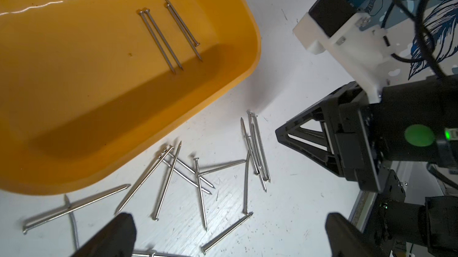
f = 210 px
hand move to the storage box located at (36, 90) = Left: 16.4 centimetres, up: 2.0 centimetres, forward: 9.8 centimetres.
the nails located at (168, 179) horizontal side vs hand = Left.
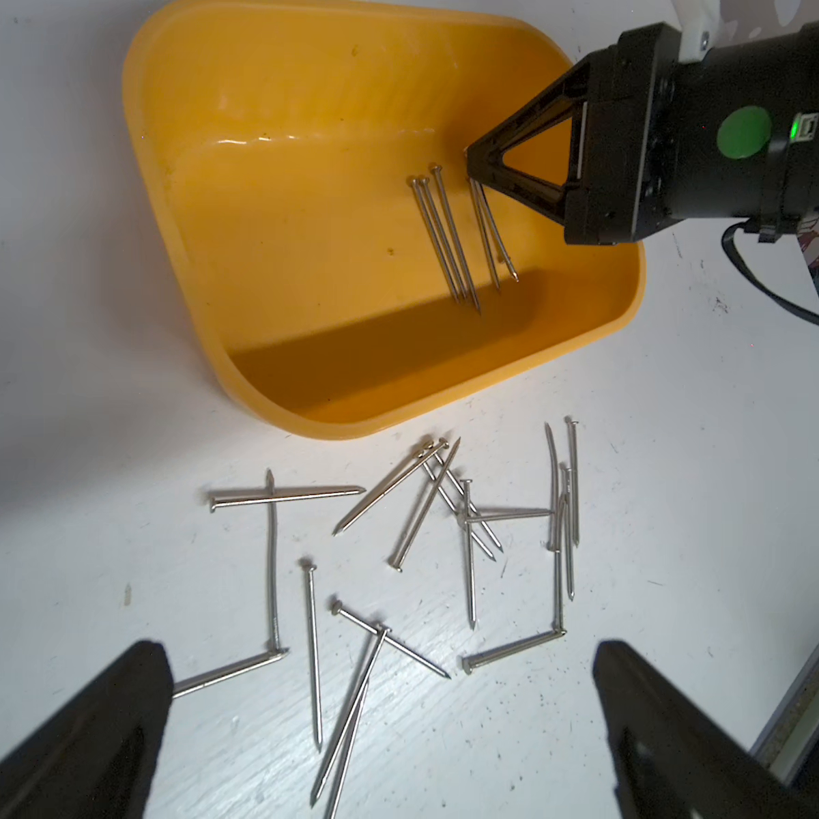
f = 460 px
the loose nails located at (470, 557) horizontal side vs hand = Right.
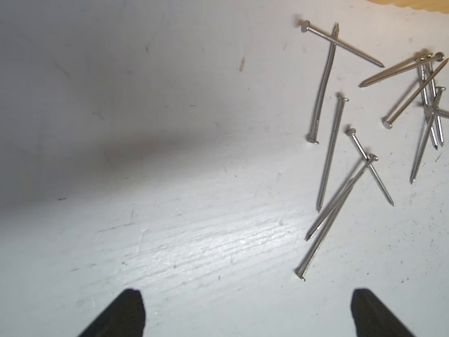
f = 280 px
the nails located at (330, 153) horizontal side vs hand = Right.
